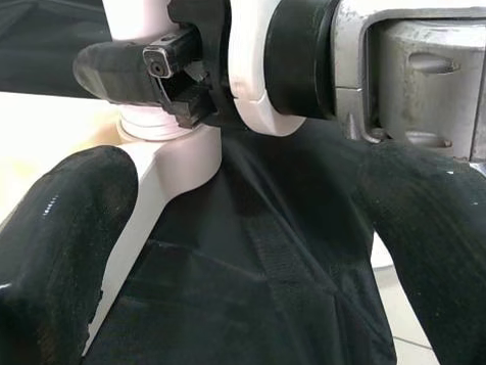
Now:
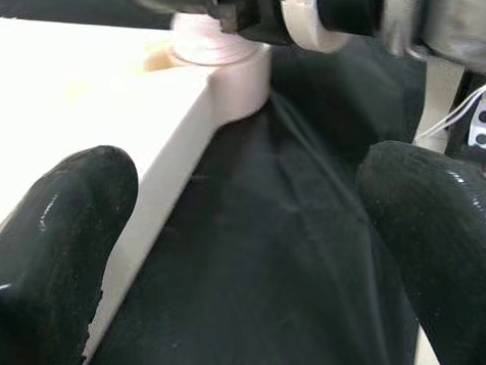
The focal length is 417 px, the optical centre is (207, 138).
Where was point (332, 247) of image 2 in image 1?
[300, 317]
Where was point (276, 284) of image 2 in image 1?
[242, 360]
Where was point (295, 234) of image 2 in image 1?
[263, 304]
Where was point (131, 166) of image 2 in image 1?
on the gripper
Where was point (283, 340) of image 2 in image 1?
out of view
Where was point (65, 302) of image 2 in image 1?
on the gripper
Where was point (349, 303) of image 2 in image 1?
out of view
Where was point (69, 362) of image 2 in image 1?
on the gripper
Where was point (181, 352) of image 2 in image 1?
out of view
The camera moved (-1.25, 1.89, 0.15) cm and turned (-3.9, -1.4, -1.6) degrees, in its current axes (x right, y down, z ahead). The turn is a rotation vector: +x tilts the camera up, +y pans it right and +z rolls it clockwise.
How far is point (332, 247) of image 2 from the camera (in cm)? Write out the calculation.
Match in image 1: (300, 317)
Lens distortion: small
Corrected for the turn = (300, 317) rotated by (3.9, 1.4, 1.6) degrees = (304, 288)
Shift in y = 288 - 247 = 41 px
Pixels from centre = 288 - 138 = 150 px
Depth = (focal length * move down - pixels from centre * move ahead) / shift = (417 * 1.89 - 150 * 0.15) / 41 = (788.13 - 22.5) / 41 = 765.63 / 41 = 18.7 cm
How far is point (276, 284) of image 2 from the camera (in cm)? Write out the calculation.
Match in image 1: (242, 360)
Lens distortion: small
Corrected for the turn = (242, 360) rotated by (3.9, 1.4, 1.6) degrees = (245, 326)
Shift in y = 326 - 284 = 42 px
Pixels from centre = 326 - 138 = 188 px
Depth = (focal length * move down - pixels from centre * move ahead) / shift = (417 * 1.89 - 188 * 0.15) / 42 = (788.13 - 28.2) / 42 = 759.93 / 42 = 18.1 cm
